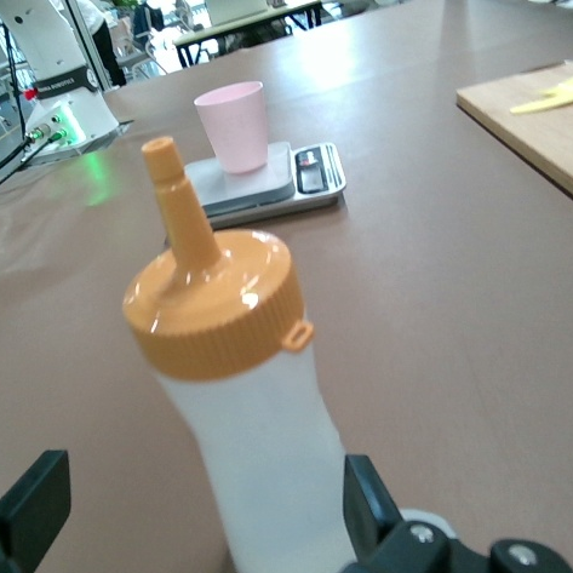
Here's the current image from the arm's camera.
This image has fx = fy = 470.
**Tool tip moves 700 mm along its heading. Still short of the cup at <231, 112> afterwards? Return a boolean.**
False

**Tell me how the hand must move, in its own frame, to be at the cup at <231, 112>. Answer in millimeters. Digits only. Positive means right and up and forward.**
[4, 208, 348]

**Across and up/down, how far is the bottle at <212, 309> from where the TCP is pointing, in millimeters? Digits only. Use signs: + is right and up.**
[3, 60]

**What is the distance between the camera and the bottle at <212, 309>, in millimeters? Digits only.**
121

